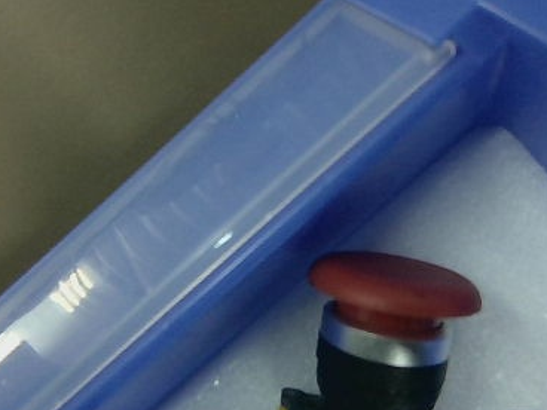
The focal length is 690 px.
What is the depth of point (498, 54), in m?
0.14
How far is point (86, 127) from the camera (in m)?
0.21
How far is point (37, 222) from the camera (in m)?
0.21
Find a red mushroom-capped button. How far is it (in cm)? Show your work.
Location: (391, 296)
Edges: (309, 279), (474, 312)
Apparent size = sqrt((474 - 309)^2 + (312 - 279)^2) = 168 px
Real size ≈ 3.6 cm
Distance from the camera = focal length * real size / apparent size = 690 * 3.6 / 168 = 14.8 cm
